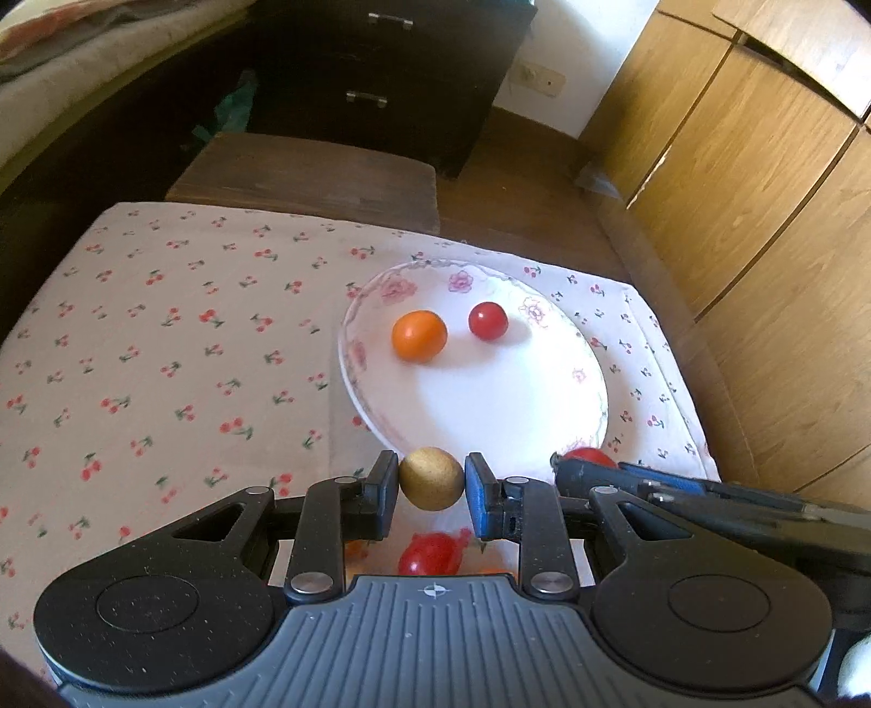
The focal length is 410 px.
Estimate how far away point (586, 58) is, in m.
0.96
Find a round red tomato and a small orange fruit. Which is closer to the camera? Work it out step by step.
Round red tomato: pixel (488, 321), depth ≈ 29.2 cm
Small orange fruit: pixel (418, 335), depth ≈ 25.9 cm
Depths: 25.9 < 29.2
Answer: small orange fruit
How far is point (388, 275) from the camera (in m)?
0.28
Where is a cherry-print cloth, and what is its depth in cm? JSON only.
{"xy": [170, 372], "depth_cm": 21.7}
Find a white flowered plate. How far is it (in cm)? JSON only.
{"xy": [515, 399], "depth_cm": 28.3}
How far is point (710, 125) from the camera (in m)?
0.67
